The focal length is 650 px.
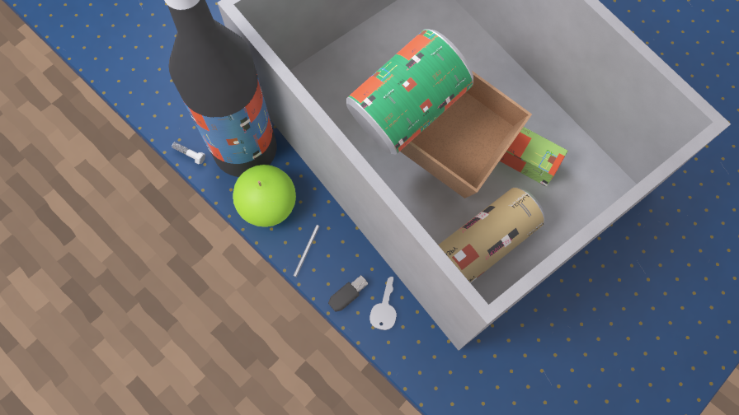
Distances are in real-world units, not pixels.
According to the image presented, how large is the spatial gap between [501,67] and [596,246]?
0.816 feet

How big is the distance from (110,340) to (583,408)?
4.120ft

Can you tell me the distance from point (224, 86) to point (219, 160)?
0.161m

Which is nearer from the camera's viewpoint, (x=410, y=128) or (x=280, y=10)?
(x=410, y=128)

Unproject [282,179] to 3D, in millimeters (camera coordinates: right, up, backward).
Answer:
(-94, 30, -700)

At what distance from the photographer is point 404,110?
2.006 ft

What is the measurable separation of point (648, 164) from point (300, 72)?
42.0cm

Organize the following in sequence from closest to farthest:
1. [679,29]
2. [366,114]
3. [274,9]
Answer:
[366,114] < [274,9] < [679,29]

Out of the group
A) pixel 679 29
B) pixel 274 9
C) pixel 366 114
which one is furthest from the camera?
pixel 679 29

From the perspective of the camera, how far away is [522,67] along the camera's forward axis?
0.810m

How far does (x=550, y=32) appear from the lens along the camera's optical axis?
2.362ft

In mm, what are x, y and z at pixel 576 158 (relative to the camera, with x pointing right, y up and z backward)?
(244, 58, -770)

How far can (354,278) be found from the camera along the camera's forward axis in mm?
721

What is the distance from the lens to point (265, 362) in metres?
1.575

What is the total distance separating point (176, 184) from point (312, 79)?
103.1cm

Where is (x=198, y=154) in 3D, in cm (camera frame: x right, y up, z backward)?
(-19.9, 6.2, -75.6)

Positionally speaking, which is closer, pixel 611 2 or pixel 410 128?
pixel 410 128

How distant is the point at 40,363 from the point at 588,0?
58.58 inches

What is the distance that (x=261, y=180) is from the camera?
2.267 ft

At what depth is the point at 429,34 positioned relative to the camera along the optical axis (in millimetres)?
624

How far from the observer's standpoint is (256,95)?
0.632m

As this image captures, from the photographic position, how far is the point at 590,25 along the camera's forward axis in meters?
0.658

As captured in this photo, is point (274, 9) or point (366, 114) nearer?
point (366, 114)
